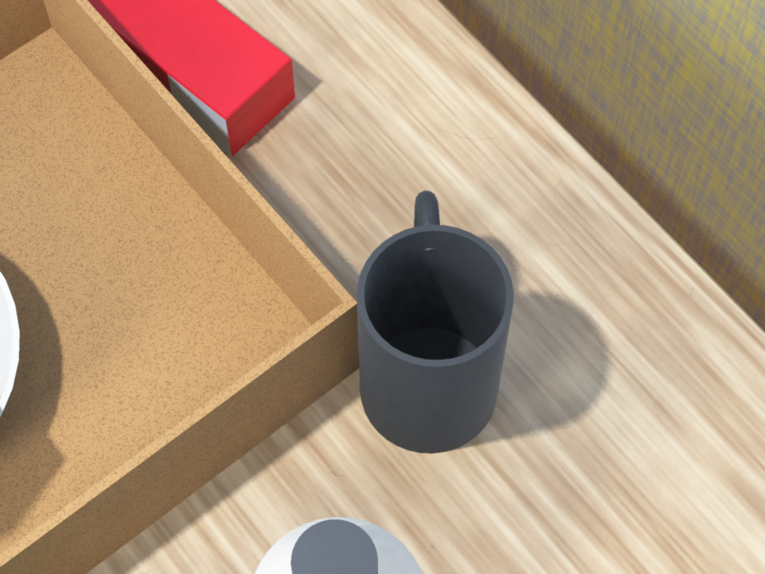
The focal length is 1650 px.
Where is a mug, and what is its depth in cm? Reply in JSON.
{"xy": [435, 318], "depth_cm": 79.3}
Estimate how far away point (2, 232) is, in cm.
82.8
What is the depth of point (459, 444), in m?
0.779
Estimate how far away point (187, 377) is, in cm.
79.4
